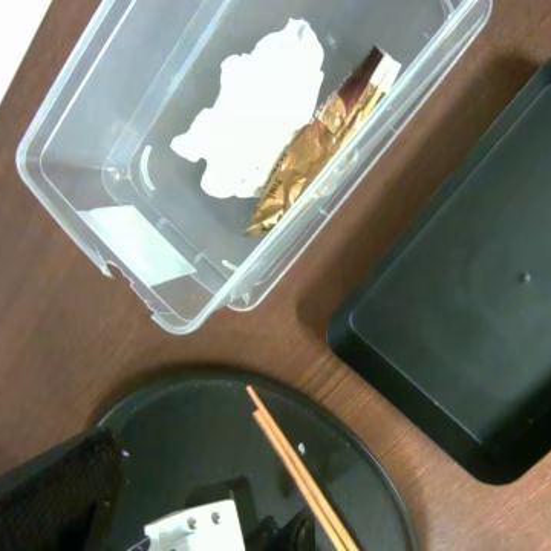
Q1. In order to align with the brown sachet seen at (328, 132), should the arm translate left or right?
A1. Left.

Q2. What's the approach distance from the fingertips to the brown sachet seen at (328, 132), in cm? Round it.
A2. Approximately 31 centimetres.

